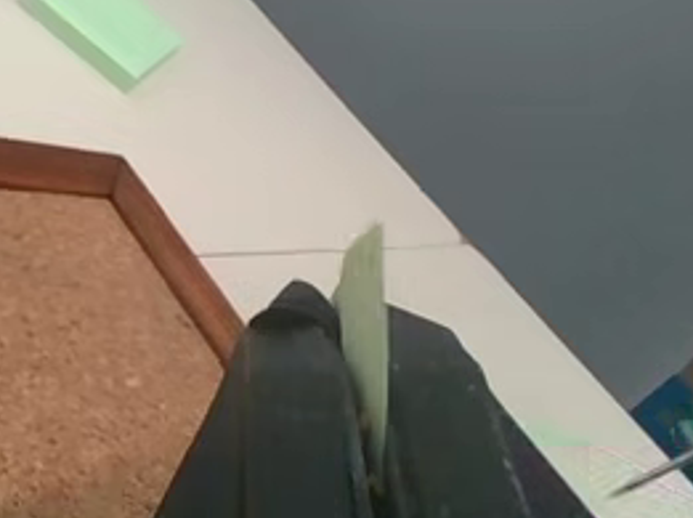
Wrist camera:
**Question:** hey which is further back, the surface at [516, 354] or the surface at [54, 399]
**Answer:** the surface at [516, 354]

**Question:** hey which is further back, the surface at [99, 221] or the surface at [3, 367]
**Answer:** the surface at [99, 221]

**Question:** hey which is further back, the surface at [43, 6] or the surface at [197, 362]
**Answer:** the surface at [43, 6]

